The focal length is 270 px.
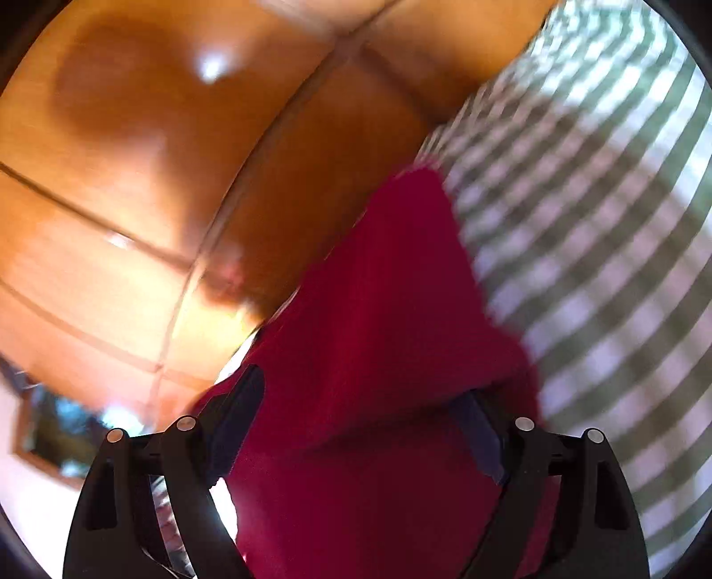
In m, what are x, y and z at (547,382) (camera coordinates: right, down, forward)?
(0.091, 0.042, 0.103)

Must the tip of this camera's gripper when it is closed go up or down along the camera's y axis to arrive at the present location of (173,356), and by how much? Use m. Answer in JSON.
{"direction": "down", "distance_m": 0.109}

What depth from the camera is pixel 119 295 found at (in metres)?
0.377

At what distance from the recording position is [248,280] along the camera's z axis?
0.416 m

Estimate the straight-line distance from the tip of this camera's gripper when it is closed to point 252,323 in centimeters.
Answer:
40.8

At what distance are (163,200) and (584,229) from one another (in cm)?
43.1

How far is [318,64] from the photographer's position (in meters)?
0.211

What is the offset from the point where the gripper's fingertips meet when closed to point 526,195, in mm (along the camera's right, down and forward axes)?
(110, -101, 17)

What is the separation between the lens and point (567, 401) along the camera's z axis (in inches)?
3.59

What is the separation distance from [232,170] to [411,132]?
0.221m

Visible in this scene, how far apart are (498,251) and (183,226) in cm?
37.9

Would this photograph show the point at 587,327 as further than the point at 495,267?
No

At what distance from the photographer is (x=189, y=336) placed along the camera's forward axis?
19.41 inches

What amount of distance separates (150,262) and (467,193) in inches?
17.59

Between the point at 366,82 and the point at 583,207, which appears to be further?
the point at 366,82

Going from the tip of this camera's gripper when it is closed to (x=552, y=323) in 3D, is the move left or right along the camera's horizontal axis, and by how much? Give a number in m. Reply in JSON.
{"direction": "right", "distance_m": 0.098}

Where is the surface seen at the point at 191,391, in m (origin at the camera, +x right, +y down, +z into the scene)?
(-0.471, 0.278, 0.649)

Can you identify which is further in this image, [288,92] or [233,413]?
[288,92]

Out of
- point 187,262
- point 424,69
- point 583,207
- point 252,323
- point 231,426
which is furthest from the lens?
point 252,323

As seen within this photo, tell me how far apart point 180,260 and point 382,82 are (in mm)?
376

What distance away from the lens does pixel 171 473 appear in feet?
0.158

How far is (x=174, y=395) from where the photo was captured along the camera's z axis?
25.90 inches

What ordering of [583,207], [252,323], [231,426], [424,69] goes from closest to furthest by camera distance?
[231,426] → [583,207] → [424,69] → [252,323]

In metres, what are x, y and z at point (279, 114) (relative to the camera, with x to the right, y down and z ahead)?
(-0.084, -0.198, 0.247)

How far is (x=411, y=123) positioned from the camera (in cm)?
27.8

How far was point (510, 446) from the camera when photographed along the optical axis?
0.066 meters

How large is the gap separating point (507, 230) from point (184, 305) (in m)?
0.501
